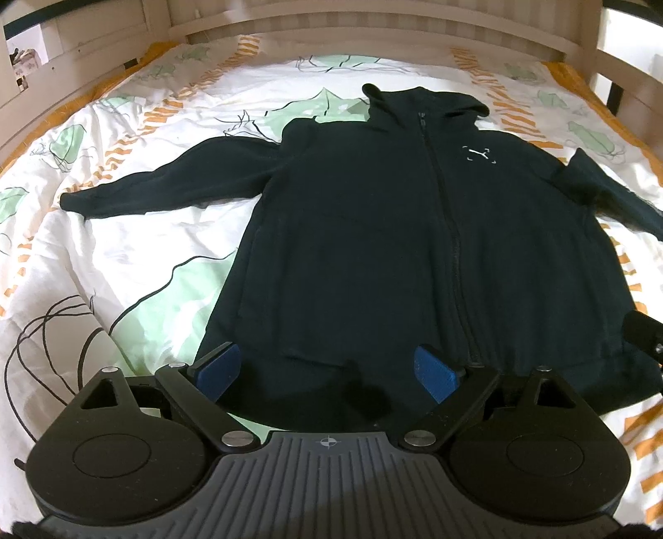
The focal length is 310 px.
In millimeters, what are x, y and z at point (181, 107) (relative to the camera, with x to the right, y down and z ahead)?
(-382, -446, 652)

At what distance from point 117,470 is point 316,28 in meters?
1.340

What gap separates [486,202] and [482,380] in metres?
0.302

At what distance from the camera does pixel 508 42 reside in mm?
785

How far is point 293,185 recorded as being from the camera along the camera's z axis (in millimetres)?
356

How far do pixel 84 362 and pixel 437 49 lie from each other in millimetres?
1214

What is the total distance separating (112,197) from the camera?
412 mm

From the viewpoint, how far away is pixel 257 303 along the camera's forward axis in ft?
0.833

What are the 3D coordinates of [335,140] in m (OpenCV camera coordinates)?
(0.011, -0.203, 0.427)

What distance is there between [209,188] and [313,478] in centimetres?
39.4

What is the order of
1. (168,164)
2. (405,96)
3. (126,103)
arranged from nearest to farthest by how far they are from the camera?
(168,164) < (405,96) < (126,103)

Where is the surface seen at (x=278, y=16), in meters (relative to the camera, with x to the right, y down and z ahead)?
(-0.201, -1.060, 0.905)

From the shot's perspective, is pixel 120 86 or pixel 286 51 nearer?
pixel 120 86

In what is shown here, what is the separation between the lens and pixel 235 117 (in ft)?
1.910

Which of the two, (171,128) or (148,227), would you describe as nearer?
(148,227)

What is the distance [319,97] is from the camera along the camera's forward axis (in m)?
0.606

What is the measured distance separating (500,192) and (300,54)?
0.893 meters

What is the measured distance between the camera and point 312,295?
0.260m

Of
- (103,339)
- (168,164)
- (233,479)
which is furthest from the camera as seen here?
(168,164)

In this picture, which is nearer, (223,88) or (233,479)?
(233,479)

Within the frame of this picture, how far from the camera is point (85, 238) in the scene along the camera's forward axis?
0.351 m

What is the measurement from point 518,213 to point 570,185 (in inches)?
4.24

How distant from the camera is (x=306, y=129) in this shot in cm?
45.6
